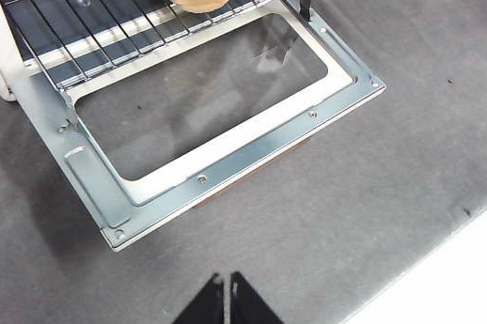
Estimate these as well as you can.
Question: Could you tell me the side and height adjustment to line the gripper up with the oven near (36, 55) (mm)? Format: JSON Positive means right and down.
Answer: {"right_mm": -149, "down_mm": -48}

